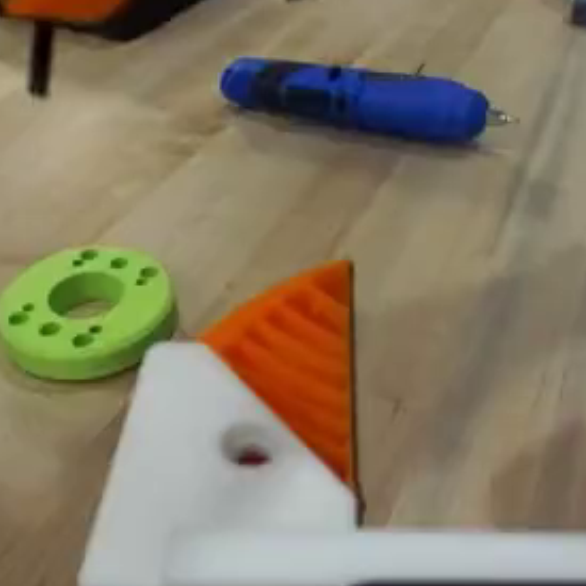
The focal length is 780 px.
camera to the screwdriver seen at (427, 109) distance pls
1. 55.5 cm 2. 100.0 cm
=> 1
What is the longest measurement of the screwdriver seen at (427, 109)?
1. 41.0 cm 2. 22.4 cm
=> 2
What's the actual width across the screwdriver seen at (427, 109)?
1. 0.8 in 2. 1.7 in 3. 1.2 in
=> 2
